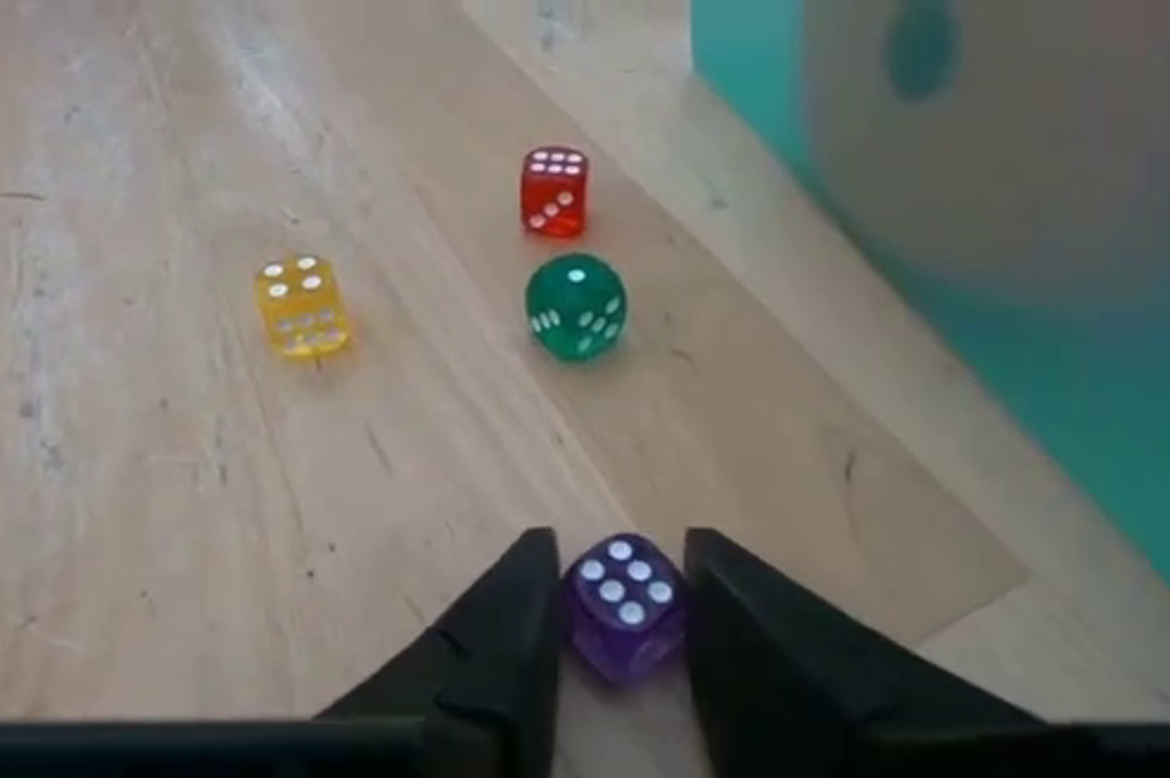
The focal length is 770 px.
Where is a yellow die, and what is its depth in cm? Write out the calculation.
Location: (304, 307)
Edge pixels: (287, 260), (316, 360)
Apparent span = √((316 − 287)² + (360 − 260)²) = 104 px
True span ≈ 1.9 cm
Depth = focal length × true span ÷ apparent span = 770 × 1.9 ÷ 104 = 14.1 cm
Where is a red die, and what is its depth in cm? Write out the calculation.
Location: (556, 193)
Edge pixels: (554, 148), (554, 238)
Apparent span = 238 − 148 = 90 px
True span ≈ 1.9 cm
Depth = focal length × true span ÷ apparent span = 770 × 1.9 ÷ 90 = 16.3 cm
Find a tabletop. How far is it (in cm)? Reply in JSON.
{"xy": [91, 475], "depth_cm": 13.0}
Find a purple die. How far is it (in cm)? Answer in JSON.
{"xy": [625, 610], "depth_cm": 10.2}
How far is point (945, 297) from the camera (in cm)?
14.0
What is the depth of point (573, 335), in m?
0.139
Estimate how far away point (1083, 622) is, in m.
0.111
